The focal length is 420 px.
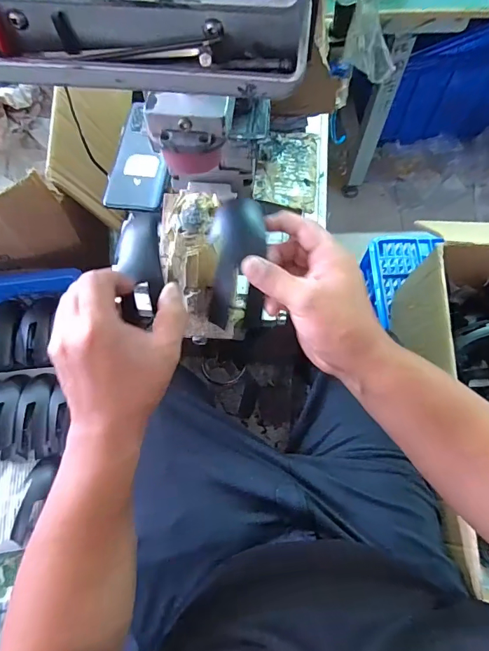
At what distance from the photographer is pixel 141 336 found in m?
0.326

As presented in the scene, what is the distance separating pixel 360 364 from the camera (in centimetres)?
32.9

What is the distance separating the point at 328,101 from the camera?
0.592 meters

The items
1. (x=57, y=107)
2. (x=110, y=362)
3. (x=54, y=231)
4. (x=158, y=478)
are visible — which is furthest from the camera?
(x=54, y=231)

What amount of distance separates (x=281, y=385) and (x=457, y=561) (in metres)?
0.617

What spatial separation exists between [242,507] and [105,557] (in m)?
0.205

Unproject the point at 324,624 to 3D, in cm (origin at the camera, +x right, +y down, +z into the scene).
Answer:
(6.3, 23.5, 32.7)

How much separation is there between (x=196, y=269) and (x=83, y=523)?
23.9 centimetres

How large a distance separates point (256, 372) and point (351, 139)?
836 millimetres

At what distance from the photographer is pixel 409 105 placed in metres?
1.386

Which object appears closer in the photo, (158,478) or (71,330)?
(71,330)

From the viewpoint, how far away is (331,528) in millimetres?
498

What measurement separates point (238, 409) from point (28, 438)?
0.557 m

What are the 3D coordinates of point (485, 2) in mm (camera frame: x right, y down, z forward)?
(412, -554, 712)

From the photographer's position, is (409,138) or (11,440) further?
(409,138)

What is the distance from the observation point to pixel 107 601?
341 mm

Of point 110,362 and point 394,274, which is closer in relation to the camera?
point 110,362

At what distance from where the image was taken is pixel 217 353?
108.3 cm

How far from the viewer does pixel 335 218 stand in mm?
1487

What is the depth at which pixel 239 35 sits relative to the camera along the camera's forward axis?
7.42 inches

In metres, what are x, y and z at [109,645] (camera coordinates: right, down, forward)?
(-0.111, 0.263, 0.341)

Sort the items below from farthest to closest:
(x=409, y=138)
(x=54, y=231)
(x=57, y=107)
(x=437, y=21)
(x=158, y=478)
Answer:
(x=409, y=138) → (x=437, y=21) → (x=54, y=231) → (x=57, y=107) → (x=158, y=478)
